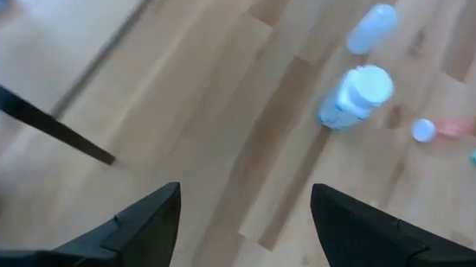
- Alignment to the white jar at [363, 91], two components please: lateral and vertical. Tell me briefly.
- That's 12.2 centimeters right and 1.6 centimeters up.
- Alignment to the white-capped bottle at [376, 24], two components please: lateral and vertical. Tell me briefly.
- That's 16.4 centimeters right and 8.1 centimeters up.
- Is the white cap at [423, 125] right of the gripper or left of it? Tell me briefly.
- I'd say right.
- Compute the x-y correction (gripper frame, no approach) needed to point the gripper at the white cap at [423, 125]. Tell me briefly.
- Move 23.2 centimeters right and 3.5 centimeters down.
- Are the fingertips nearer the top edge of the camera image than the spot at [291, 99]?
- No.
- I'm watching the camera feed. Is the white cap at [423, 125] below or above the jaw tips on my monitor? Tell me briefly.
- In the 2D image, the white cap at [423, 125] is above the jaw tips.
